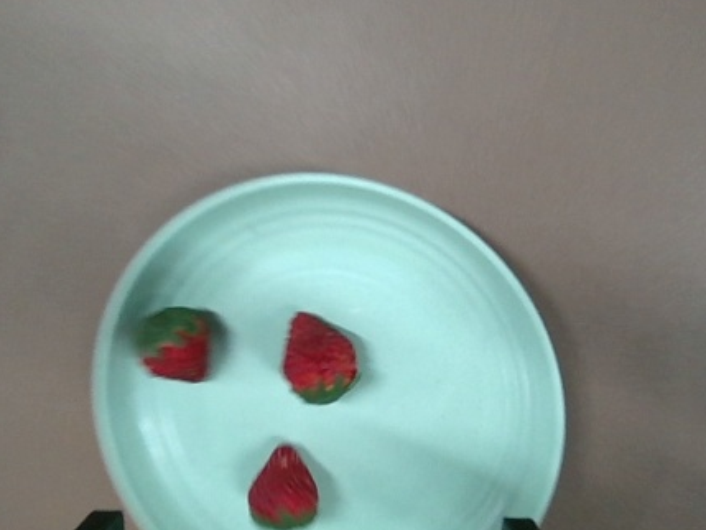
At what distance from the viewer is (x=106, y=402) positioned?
0.28 metres

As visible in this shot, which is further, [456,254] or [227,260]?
[227,260]

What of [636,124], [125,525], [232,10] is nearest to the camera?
[636,124]

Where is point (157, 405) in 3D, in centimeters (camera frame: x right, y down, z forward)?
(-8.9, 6.4, 28.7)

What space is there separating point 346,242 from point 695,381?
15.2 cm

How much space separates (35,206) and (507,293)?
0.22 meters

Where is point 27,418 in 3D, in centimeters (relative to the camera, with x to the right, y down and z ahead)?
(-16.4, 7.7, 31.4)

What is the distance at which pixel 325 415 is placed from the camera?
28.0cm

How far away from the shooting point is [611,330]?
257 millimetres

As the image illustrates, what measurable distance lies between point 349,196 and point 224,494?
15.1cm

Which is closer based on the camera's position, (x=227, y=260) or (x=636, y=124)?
(x=636, y=124)

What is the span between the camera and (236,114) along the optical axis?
27.6 cm

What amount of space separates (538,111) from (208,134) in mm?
138

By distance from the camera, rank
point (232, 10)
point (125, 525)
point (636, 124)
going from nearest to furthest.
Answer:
point (636, 124) < point (232, 10) < point (125, 525)

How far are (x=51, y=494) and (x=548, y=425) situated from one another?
0.813 ft

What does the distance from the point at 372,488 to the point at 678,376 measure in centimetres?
13.7

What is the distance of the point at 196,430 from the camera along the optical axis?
0.29 meters

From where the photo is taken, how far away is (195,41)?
276 millimetres

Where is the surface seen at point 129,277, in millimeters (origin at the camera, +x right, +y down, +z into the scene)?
(-94, 6, 268)

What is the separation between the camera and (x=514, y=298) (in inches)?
9.54

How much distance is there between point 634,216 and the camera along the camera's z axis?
0.25 meters

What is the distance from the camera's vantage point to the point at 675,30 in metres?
0.24
